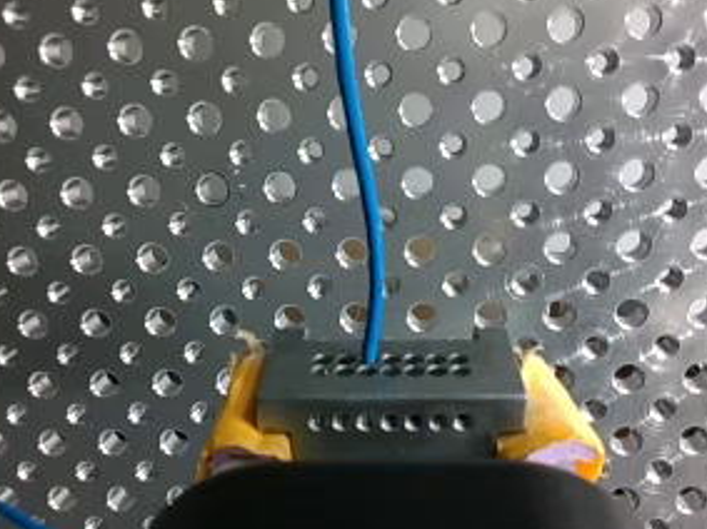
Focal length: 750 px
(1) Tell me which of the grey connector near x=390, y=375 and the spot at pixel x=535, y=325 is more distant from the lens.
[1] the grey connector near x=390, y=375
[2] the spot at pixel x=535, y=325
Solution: [2] the spot at pixel x=535, y=325
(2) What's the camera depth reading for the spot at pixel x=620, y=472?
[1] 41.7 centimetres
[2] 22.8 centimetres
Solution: [2] 22.8 centimetres
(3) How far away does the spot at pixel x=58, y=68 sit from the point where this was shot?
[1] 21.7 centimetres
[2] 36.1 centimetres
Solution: [1] 21.7 centimetres
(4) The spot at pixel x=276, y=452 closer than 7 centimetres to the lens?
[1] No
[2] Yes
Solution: [1] No
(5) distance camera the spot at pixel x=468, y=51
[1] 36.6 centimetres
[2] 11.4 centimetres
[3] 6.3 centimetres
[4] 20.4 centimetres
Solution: [4] 20.4 centimetres
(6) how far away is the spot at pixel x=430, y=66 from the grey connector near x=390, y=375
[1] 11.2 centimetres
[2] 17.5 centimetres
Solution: [1] 11.2 centimetres
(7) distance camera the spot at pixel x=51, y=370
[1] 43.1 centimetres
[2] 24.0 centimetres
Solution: [2] 24.0 centimetres
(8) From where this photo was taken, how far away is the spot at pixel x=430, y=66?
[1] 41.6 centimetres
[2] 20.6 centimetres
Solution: [2] 20.6 centimetres
